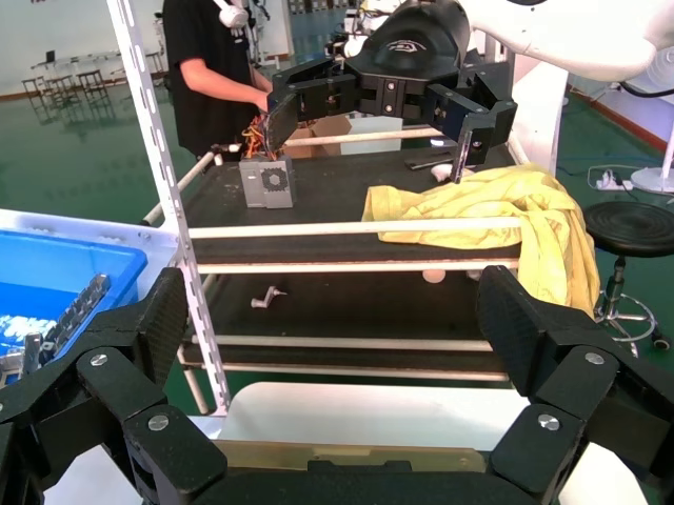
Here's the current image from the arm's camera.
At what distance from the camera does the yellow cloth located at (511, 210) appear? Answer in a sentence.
The depth of the yellow cloth located at (511, 210) is 1.072 metres.
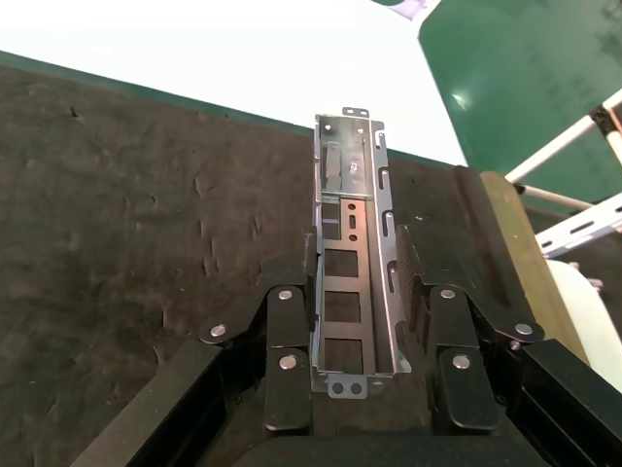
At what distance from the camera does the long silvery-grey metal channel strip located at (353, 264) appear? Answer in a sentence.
The depth of the long silvery-grey metal channel strip located at (353, 264) is 0.170 metres.
